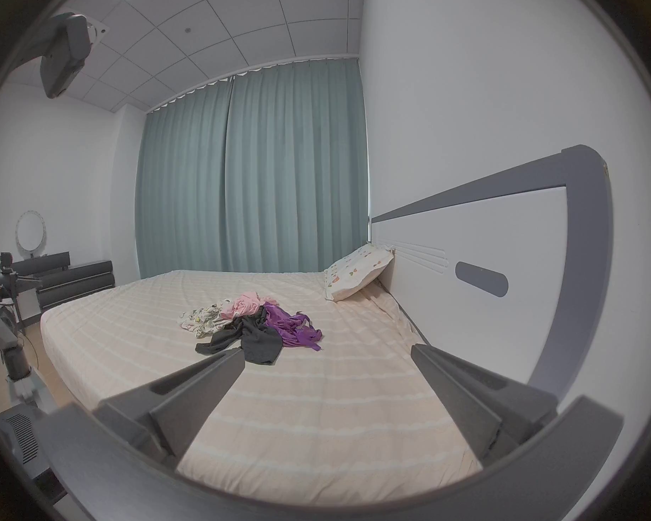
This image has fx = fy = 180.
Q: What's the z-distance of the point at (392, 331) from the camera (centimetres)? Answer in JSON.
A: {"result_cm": 62}
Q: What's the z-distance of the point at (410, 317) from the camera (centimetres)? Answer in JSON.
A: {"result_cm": 64}
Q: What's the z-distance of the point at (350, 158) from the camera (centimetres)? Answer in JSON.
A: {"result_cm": 172}
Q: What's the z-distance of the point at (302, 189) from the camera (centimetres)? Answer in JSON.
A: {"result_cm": 180}
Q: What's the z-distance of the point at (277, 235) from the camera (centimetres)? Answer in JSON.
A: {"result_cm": 189}
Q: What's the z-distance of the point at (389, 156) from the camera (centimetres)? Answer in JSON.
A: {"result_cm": 94}
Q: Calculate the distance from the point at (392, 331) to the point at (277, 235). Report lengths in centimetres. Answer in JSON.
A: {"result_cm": 157}
